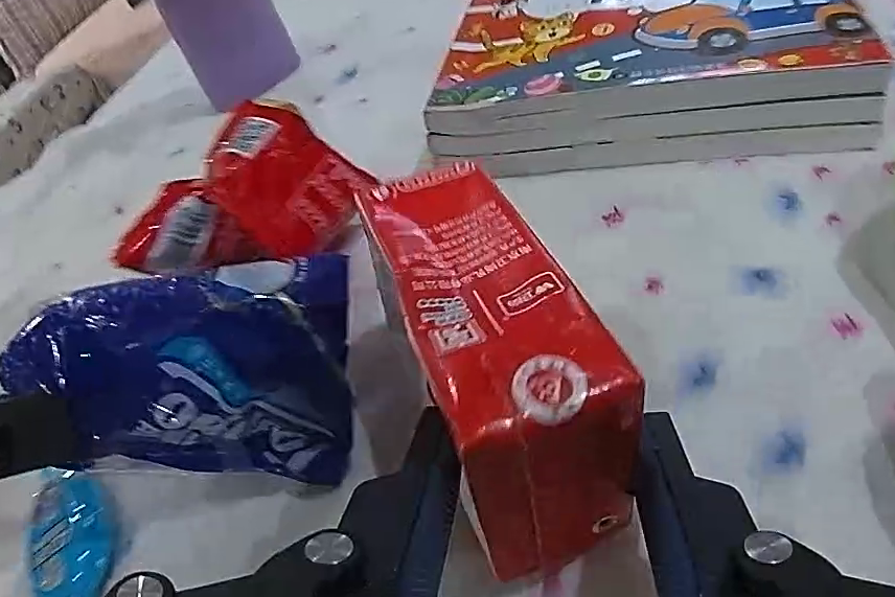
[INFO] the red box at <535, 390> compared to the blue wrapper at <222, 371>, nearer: red box
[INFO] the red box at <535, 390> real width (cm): 3.0
